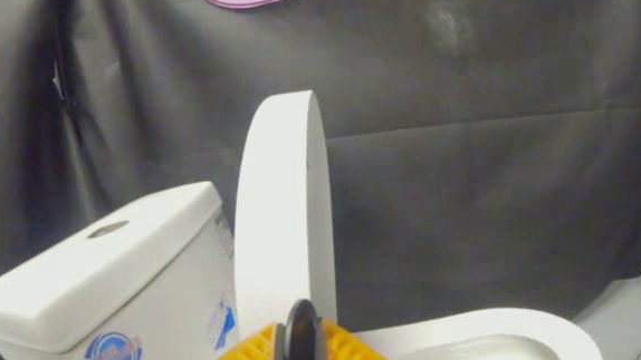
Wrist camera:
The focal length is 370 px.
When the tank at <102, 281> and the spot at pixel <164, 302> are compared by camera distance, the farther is the spot at pixel <164, 302>.
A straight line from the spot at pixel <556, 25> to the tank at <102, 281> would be 87.8 centimetres long.
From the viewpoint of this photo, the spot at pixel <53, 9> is 48.6 centimetres away.
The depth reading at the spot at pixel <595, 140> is 63.3 centimetres.
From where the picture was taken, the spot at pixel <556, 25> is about 58.8 centimetres away.
